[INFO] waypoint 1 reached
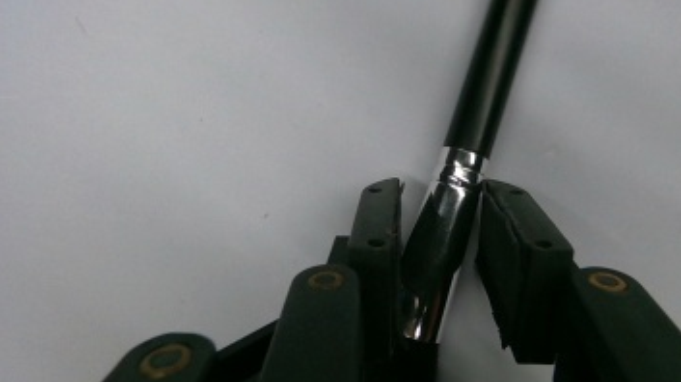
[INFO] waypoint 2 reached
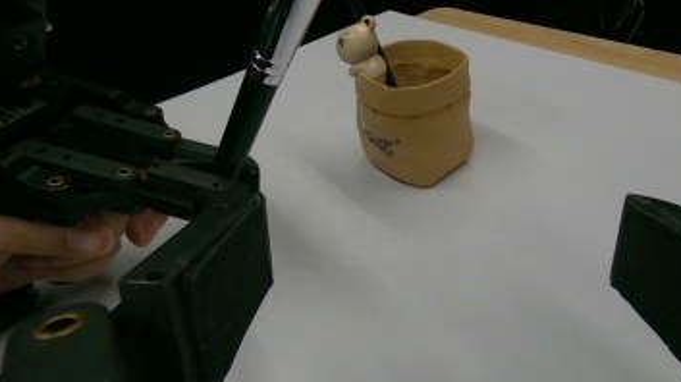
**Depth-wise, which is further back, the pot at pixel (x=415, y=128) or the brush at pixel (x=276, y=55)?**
pot

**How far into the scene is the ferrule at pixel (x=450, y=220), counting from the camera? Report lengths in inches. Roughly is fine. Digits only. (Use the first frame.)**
4

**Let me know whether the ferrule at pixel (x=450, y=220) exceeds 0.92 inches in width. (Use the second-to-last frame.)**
No.

